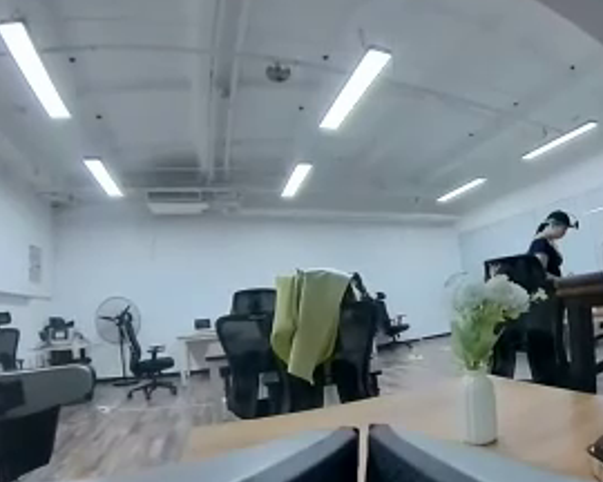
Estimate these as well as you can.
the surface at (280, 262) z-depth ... 224.0 inches
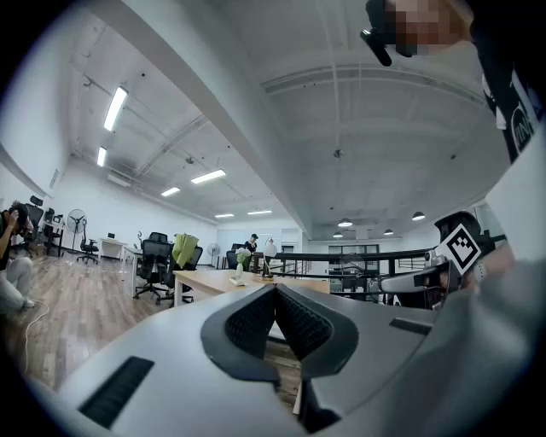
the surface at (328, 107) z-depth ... 74.3 inches
